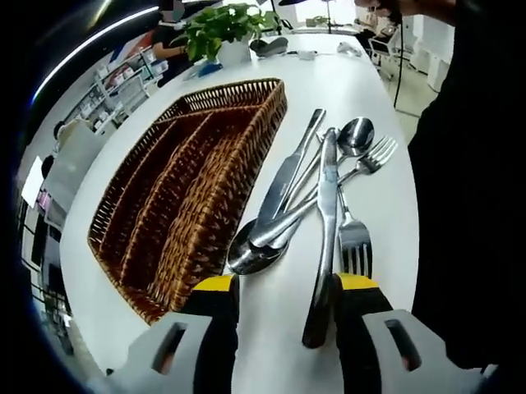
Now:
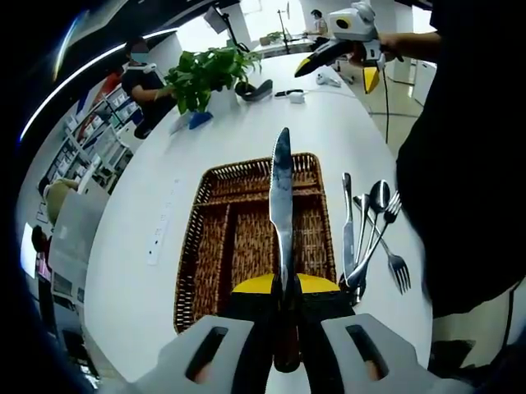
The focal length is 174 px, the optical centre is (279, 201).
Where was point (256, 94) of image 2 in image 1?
[268, 50]
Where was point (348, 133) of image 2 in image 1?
[345, 82]
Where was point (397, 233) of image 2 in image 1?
[372, 190]
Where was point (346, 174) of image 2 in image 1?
[318, 109]
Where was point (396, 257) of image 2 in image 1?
[358, 224]
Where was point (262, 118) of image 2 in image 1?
[263, 68]
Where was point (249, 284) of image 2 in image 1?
on the gripper
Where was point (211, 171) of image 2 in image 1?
[184, 99]
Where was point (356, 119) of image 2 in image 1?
[362, 76]
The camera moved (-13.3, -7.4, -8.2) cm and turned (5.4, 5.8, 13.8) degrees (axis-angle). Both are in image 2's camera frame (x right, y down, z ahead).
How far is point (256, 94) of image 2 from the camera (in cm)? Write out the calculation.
Same point in image 1: (268, 50)
Lens distortion: too large to triangulate
Depth ≈ 60.9 cm
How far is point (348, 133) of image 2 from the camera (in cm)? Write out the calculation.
Same point in image 1: (345, 82)
Lens distortion: too large to triangulate
Depth ≈ 41.6 cm
